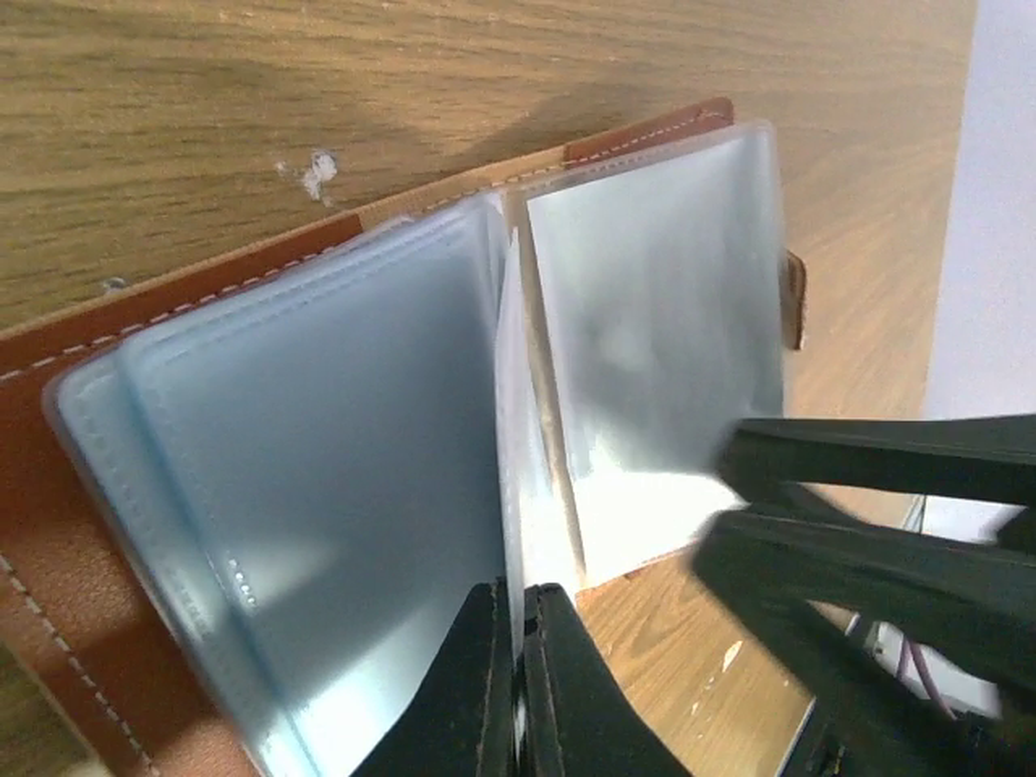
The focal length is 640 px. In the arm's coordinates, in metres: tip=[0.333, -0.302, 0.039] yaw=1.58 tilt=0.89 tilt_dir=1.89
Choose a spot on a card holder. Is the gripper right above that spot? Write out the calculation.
Card holder: pixel (394, 428)
Spot straight below the gripper: (419, 575)
Offset right in the image ≈ -0.004 m
Offset up in the image ≈ 0.027 m
Image right, in the arm's axes = (cos(yaw), sin(yaw)) = (cos(1.58), sin(1.58)) = (-0.009, 1.000)
Image up, in the arm's axes = (-sin(yaw), cos(yaw)) = (-1.000, -0.009)
Move = offset right × image right + offset up × image up = -0.004 × (-0.009, 1.000) + 0.027 × (-1.000, -0.009) = (-0.027, -0.004) m
New position = tip + move = (0.333, -0.302) + (-0.027, -0.004) = (0.306, -0.306) m
Length of the move = √((-0.027)² + (-0.004)²) = 0.027 m
Lined up (within 0.02 m)? 0.027 ≥ 0.02, so no
